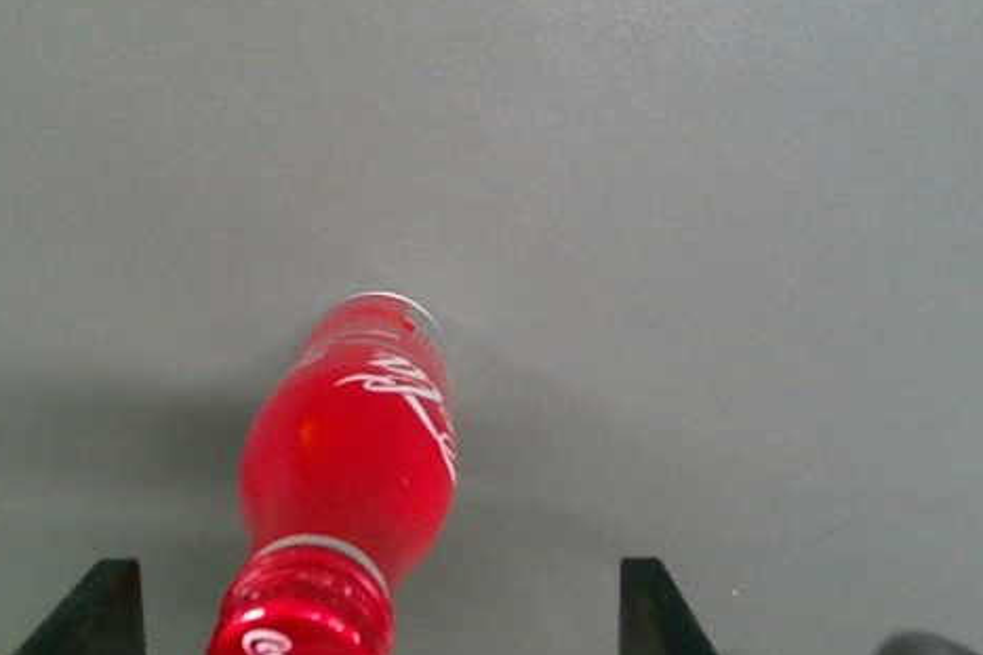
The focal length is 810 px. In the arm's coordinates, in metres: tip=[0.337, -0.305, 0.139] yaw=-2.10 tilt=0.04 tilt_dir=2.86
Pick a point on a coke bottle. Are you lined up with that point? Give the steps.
Coke bottle: pixel (350, 451)
Where the gripper would land: (371, 574)
Offset right in the picture ≈ -0.005 m
Offset up in the picture ≈ 0.018 m
Picture right, in the arm's axes = (cos(yaw), sin(yaw)) = (cos(-2.10), sin(-2.10)) = (-0.505, -0.863)
Picture up, in the arm's axes = (-sin(yaw), cos(yaw)) = (0.863, -0.505)
Move = offset right × picture right + offset up × picture up = -0.005 × (-0.505, -0.863) + 0.018 × (0.863, -0.505) = (0.018, -0.005) m
Goal = tip + move = (0.337, -0.305) + (0.018, -0.005) = (0.355, -0.310) m
Distance to move = √(0.018² + (-0.005)²) = 0.019 m
Lined up (within 0.02 m)? 0.019 < 0.02, so yes
